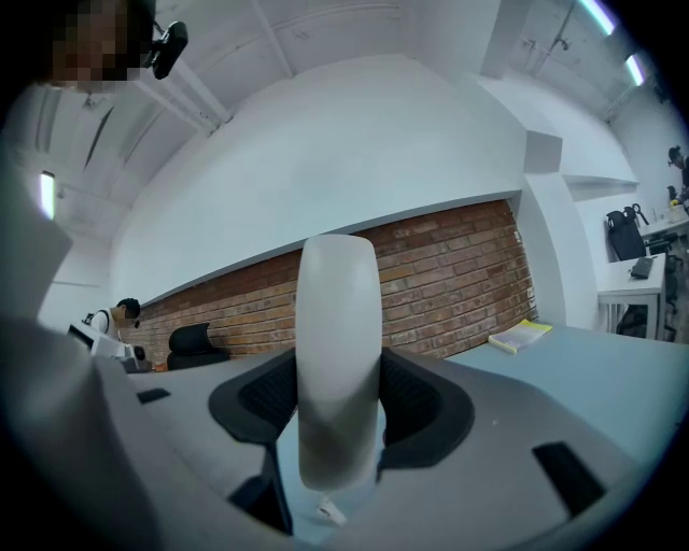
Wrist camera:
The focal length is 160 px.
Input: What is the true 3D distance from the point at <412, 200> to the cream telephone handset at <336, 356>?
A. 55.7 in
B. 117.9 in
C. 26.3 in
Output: C
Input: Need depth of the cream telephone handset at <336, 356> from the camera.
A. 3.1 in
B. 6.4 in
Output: A
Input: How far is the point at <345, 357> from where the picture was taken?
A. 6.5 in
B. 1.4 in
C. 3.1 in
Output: C
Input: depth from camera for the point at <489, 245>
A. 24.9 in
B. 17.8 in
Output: A
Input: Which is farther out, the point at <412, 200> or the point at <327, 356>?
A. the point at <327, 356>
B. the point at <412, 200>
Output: B
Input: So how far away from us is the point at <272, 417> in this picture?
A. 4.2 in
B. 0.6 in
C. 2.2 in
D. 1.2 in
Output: C
